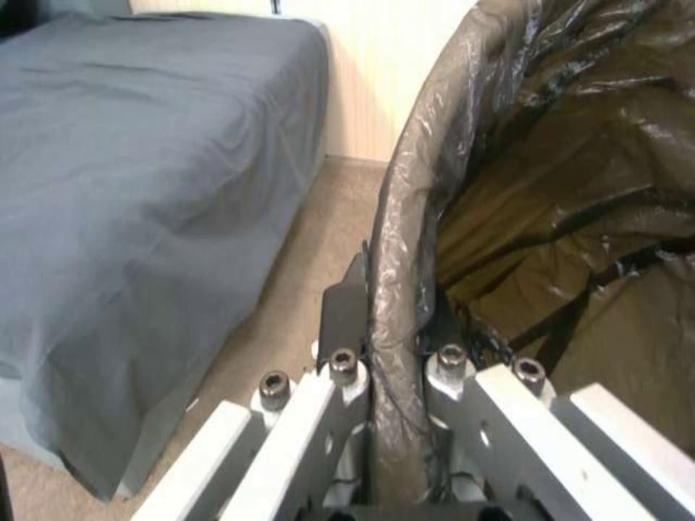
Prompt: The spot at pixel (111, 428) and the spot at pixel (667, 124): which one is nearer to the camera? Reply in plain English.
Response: In the comparison between the spot at pixel (111, 428) and the spot at pixel (667, 124), the closer to the camera is the spot at pixel (667, 124).

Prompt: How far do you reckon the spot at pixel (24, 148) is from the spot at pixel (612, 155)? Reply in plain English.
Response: The distance of the spot at pixel (24, 148) from the spot at pixel (612, 155) is about 0.584 m.

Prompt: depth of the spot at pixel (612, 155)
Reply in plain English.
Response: Along the camera's viewing axis, the spot at pixel (612, 155) is 0.178 m out.

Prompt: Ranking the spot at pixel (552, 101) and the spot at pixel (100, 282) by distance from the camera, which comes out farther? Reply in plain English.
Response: Seen from the camera, of the spot at pixel (552, 101) and the spot at pixel (100, 282) the further one is the spot at pixel (100, 282).

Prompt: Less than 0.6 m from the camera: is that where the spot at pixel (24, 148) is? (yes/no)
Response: Yes

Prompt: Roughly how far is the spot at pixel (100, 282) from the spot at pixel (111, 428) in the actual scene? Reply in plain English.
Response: Measured point to point, the spot at pixel (100, 282) and the spot at pixel (111, 428) are 0.112 m apart.

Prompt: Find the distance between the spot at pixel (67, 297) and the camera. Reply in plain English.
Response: The z-distance from the camera to the spot at pixel (67, 297) is 0.307 m.

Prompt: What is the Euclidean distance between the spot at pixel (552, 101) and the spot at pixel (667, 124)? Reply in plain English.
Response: The real-world distance between the spot at pixel (552, 101) and the spot at pixel (667, 124) is approximately 0.054 m.

